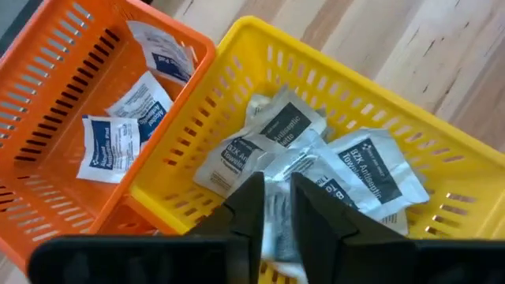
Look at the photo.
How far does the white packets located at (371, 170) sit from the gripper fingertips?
Approximately 2.4 inches.
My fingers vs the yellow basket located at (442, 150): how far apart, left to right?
3.3 inches right.
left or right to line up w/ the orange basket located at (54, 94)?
Left.
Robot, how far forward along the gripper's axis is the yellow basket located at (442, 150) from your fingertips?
Approximately 0.9 inches.
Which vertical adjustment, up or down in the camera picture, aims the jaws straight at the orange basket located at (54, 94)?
Up.
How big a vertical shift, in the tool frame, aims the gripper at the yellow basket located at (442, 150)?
0.4 inches up.
